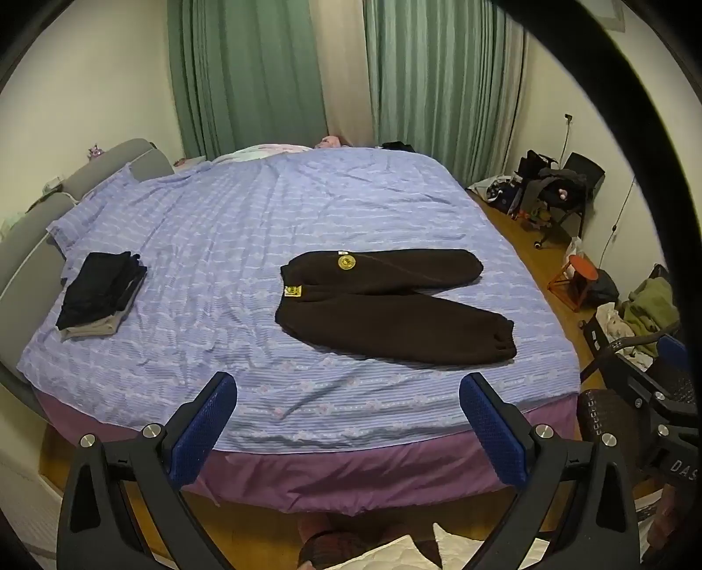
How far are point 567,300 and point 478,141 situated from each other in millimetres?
1696

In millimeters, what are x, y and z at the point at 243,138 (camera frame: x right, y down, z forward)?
(-962, -1432, 2001)

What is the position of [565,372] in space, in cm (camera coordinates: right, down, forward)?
(52.8, 18.3, 48.8)

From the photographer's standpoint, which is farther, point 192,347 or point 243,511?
point 243,511

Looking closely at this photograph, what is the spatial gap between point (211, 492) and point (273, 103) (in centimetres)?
252.4

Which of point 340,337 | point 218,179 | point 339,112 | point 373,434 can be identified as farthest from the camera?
point 339,112

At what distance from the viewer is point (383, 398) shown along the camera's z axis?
47.0 cm

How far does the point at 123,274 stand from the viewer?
61.0 centimetres

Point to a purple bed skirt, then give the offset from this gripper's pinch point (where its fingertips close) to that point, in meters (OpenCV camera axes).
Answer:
(351, 474), offset (0.004, 0.308, 0.314)

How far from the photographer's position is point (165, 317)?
1.961ft

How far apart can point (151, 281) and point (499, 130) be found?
295.5 cm

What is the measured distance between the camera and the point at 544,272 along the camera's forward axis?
5.061 ft

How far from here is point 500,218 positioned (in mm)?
2044

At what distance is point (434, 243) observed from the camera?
2.629ft

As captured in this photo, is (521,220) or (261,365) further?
(521,220)

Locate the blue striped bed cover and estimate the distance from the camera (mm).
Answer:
(263, 228), 843 mm

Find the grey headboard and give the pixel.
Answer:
(26, 246)

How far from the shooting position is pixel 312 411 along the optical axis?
0.459m

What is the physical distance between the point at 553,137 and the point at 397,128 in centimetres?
152.7

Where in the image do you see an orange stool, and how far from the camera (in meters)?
(575, 281), 1.392 meters

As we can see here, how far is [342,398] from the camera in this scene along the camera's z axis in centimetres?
47.1
